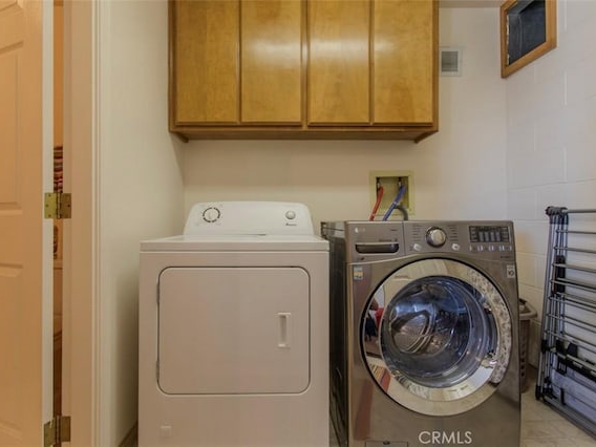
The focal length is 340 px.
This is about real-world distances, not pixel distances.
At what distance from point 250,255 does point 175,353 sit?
452 mm

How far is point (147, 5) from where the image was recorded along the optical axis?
1566 mm

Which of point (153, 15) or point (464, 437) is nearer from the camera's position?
point (464, 437)

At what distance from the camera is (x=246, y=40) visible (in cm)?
180

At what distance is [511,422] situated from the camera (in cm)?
131

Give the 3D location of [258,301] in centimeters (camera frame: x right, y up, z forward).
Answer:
(-15, -29, 126)

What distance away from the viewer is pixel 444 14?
7.20 ft

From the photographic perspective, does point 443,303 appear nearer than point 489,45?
Yes

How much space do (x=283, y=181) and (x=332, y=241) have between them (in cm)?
70

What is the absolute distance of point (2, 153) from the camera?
4.06 feet

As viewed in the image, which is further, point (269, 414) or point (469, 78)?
point (469, 78)

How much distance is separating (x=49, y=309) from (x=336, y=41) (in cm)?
179

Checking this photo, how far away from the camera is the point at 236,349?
4.12 ft

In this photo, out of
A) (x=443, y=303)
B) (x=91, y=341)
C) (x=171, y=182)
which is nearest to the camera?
(x=91, y=341)

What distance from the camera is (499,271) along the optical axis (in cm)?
131

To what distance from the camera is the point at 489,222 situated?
1346 millimetres

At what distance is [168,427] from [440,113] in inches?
88.0

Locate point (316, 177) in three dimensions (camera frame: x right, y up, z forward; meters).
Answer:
(0.12, 0.29, 2.19)

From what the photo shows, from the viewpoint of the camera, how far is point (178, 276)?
125cm

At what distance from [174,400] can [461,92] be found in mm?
2338

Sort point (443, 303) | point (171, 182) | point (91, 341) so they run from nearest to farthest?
point (91, 341), point (443, 303), point (171, 182)

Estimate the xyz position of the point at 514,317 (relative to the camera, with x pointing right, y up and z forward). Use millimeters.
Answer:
(829, -360, 1317)

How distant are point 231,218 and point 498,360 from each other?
135cm
